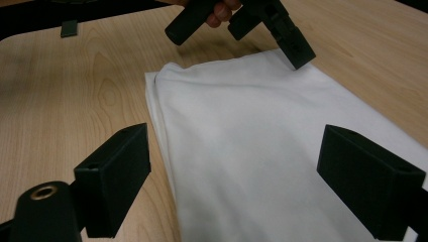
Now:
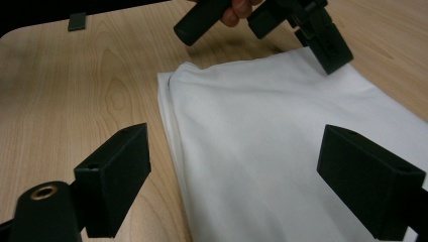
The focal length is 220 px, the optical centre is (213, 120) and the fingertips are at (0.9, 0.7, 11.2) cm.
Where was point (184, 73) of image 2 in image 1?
[168, 72]
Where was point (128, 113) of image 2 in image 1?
[119, 108]
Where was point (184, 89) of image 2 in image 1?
[168, 85]
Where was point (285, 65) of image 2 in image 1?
[256, 63]
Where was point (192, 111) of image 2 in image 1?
[176, 104]
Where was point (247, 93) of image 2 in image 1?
[225, 88]
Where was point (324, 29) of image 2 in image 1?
[289, 33]
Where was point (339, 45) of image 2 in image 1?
[302, 46]
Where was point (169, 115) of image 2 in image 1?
[155, 108]
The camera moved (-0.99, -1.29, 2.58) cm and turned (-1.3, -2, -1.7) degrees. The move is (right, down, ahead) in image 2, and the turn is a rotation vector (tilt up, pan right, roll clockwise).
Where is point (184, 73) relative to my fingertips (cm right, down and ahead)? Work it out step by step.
Match in image 1: (168, 72)
Lens distortion: small
With the camera's turn undone = (168, 72) rotated by (1.3, 2, 1.7) degrees = (177, 66)
Parallax in x = 177 - 184 = -7 px, too small to triangulate
Depth ~ 19.1 cm
Right of the camera = (x - centre x) * depth / focal length = (184 - 213) * 19.1 / 220 = -2.5 cm
Down from the camera = (y - centre y) * depth / focal length = (73 - 120) * 19.1 / 220 = -4.1 cm
Offset = (right, down, depth) - fingertips = (-2.5, -4.1, 19.1) - (0.9, 0.7, 11.2) = (-3.4, -4.8, 7.9) cm
If I closed now, would that point be between the fingertips? no
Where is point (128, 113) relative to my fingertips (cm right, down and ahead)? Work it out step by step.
Match in image 1: (119, 108)
Lens distortion: small
With the camera's turn undone = (119, 108) rotated by (1.3, 2, 1.7) degrees = (128, 101)
Parallax in y = 101 - 113 = -12 px
Pixels from centre = 101 - 120 = -19 px
Depth = (focal length * move down - pixels from centre * move ahead) / parallax = (220 * (-1.29) - (-19) * 2.58) / (-12) = (-283.8 - (-49.02)) / (-12) = -234.78 / (-12) = 19.6 cm
Right of the camera = (x - centre x) * depth / focal length = (128 - 213) * 19.6 / 220 = -7.6 cm
Down from the camera = (y - centre y) * depth / focal length = (113 - 120) * 19.6 / 220 = -0.6 cm
Offset = (right, down, depth) - fingertips = (-7.6, -0.6, 19.6) - (0.9, 0.7, 11.2) = (-8.5, -1.3, 8.4) cm
If I closed now, would that point be between the fingertips? no
